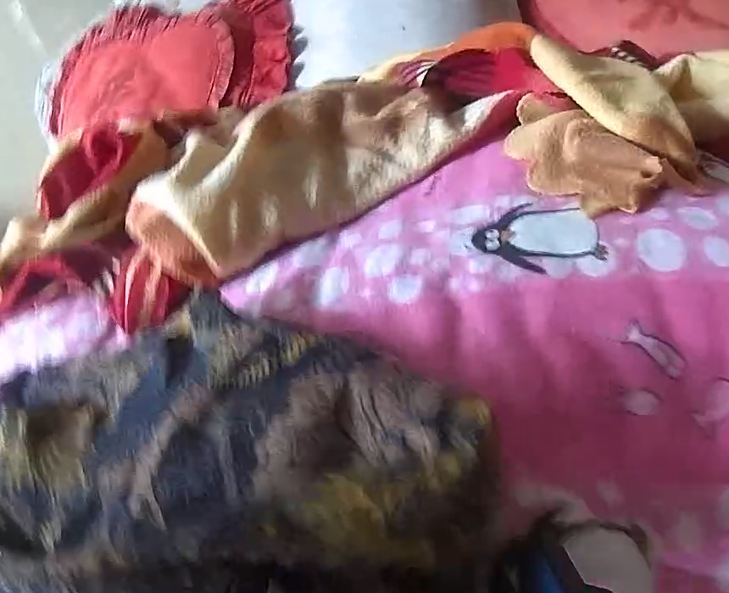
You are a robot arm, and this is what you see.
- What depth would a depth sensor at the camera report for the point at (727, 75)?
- 257 mm
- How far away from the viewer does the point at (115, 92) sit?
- 618 mm
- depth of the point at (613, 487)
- 126 mm
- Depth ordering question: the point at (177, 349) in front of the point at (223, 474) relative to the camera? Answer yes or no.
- No
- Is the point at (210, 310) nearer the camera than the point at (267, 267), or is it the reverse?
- The point at (210, 310)
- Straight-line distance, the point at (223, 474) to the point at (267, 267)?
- 122 mm
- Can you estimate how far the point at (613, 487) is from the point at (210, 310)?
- 159 mm
